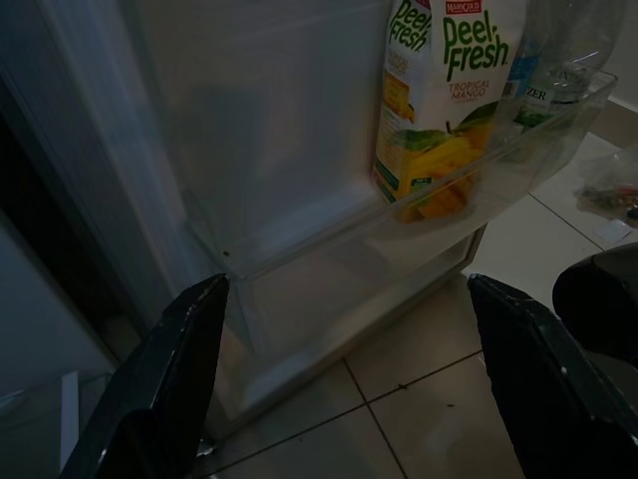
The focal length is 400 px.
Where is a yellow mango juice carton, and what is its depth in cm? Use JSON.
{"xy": [440, 110], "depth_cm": 28.0}
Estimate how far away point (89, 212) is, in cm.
22.6
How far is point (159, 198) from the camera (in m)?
0.217
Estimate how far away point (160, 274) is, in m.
0.260
